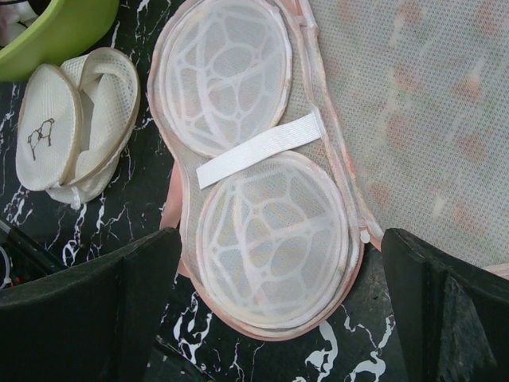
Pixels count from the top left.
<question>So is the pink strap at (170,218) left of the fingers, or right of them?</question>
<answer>Left.</answer>
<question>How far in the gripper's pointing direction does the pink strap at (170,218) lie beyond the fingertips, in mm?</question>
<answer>124 millimeters.</answer>
